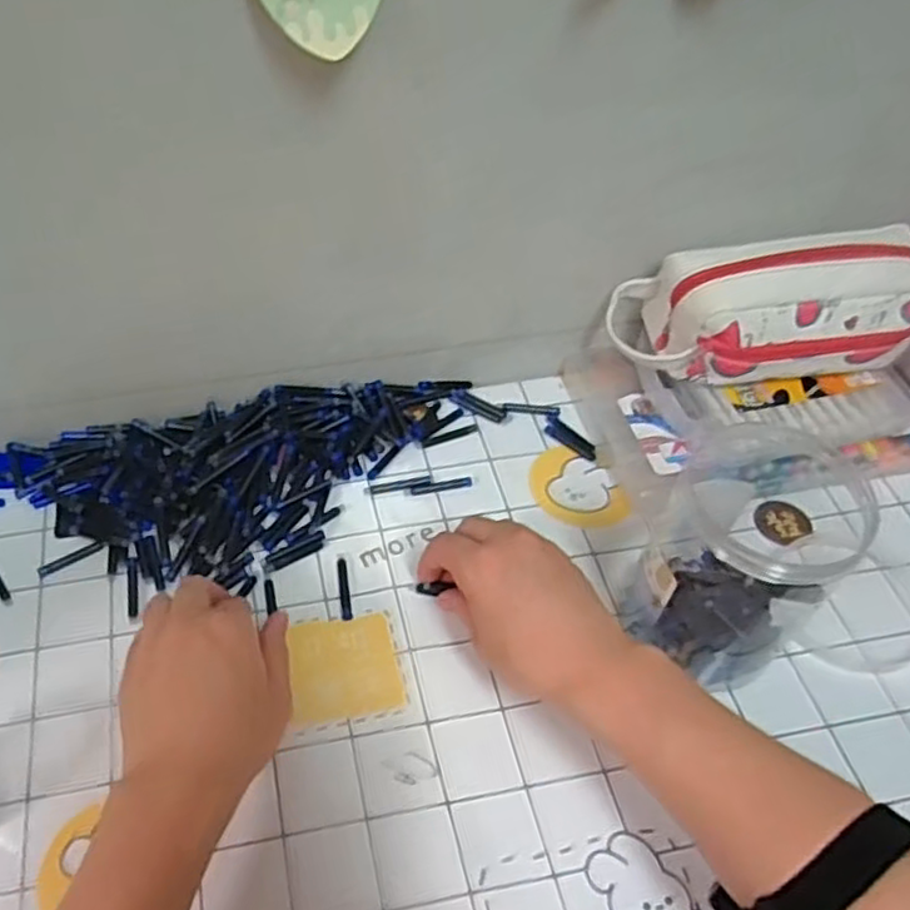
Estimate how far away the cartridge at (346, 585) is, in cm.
56.0
